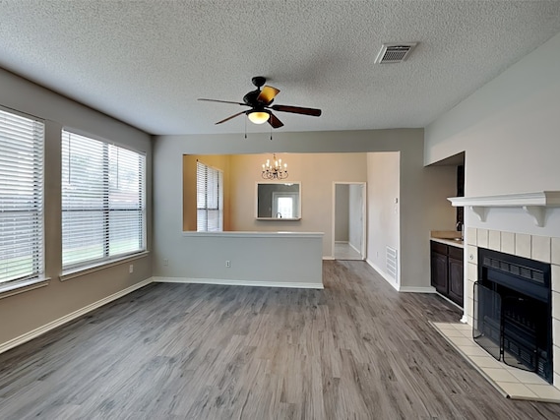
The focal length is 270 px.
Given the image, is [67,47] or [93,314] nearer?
[67,47]

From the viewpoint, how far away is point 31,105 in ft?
9.19

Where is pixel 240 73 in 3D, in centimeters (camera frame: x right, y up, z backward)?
(-39, 134, -266)

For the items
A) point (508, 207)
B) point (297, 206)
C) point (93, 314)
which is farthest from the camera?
point (297, 206)

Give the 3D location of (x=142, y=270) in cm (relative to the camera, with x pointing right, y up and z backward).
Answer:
(-244, -108, -474)

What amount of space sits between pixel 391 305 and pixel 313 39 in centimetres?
352

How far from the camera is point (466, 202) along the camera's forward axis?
310 cm

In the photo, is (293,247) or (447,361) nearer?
(447,361)

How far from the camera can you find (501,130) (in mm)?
2759

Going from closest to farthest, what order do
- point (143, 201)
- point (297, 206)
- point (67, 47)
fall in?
point (67, 47)
point (143, 201)
point (297, 206)

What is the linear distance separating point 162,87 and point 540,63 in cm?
347

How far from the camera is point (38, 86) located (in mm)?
2880

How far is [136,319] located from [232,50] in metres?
3.20

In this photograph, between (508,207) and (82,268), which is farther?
(82,268)

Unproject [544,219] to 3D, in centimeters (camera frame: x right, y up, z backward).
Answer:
(211, -8, -225)

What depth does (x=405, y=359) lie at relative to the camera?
8.37 feet

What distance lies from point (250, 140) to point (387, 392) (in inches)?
159

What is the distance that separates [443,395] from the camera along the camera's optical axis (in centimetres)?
207

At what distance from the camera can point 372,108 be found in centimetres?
366

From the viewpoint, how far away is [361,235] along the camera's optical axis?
8175 millimetres

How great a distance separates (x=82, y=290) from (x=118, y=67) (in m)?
2.76

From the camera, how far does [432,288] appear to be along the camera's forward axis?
455cm

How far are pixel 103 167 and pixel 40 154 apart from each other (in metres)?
0.95
